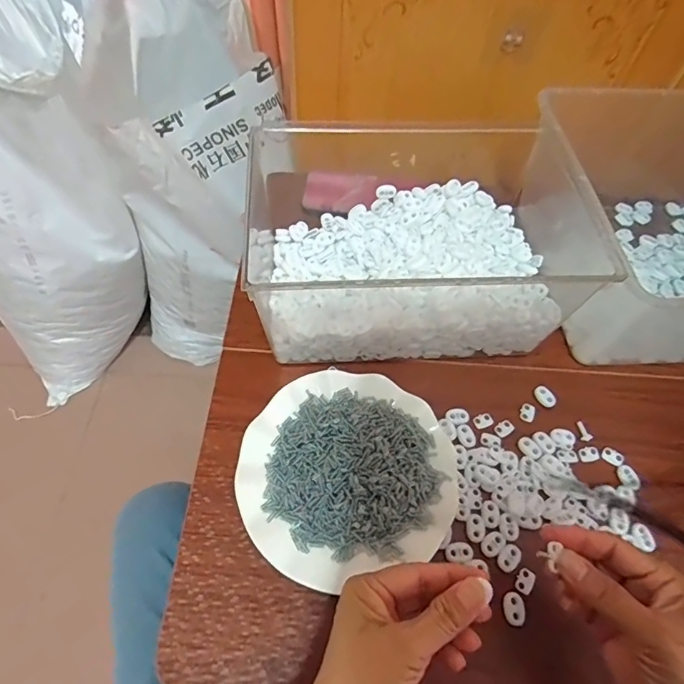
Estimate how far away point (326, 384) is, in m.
0.397
